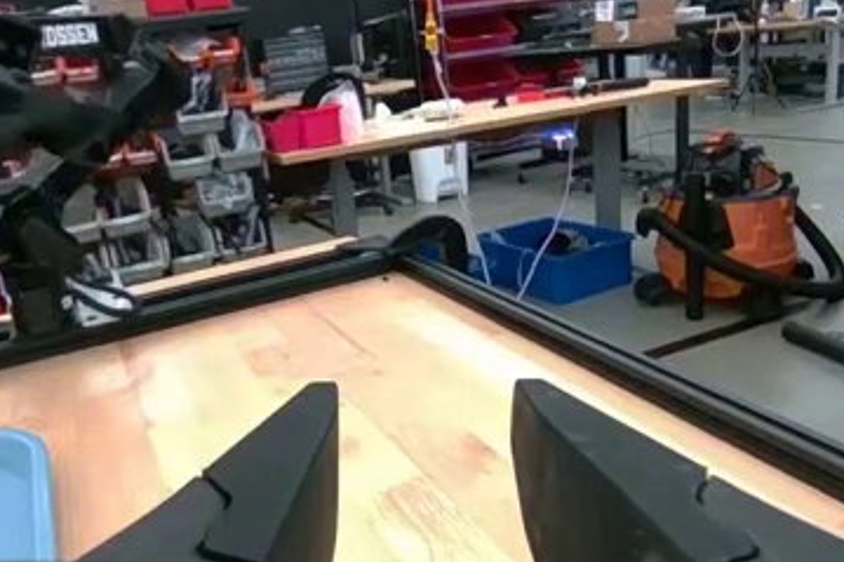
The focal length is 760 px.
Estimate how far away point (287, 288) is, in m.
0.801
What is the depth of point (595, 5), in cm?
369.1
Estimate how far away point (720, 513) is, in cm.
6.6
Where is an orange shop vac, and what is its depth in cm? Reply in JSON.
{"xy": [725, 217], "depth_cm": 241.5}
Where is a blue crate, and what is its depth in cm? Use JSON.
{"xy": [572, 276], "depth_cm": 287.1}
